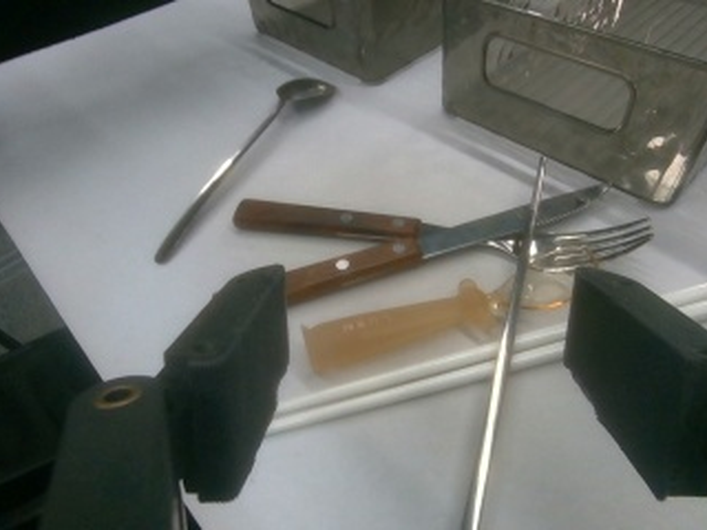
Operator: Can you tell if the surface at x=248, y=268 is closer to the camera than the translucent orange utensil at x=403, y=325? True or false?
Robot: False
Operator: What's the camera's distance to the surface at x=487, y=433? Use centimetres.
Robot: 17.5
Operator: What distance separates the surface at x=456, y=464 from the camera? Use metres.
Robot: 0.171
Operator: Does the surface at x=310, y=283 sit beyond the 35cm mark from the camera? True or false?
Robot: False
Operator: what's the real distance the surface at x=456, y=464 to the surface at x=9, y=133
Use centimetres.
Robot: 37.2
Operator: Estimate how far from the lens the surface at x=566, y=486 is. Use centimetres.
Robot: 16.1
